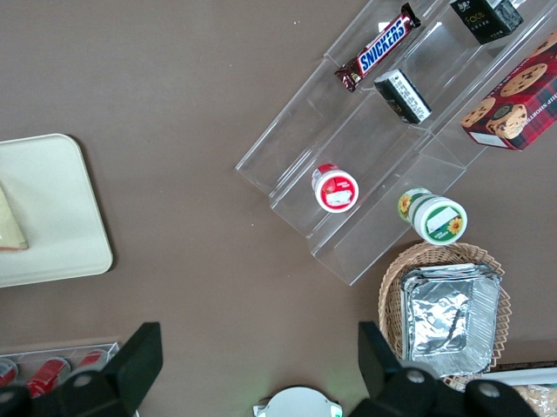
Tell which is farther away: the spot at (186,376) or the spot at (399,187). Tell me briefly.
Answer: The spot at (186,376) is the farther one.
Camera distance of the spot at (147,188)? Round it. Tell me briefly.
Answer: Maybe 24 inches.
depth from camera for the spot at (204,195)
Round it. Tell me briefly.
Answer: Maybe 24 inches.
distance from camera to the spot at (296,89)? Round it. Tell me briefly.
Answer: 22 inches.
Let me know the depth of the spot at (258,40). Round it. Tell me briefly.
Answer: About 21 inches from the camera.
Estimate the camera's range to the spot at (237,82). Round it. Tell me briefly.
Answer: I'd estimate 22 inches.
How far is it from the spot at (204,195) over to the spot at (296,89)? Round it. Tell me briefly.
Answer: I'd say 9 inches.
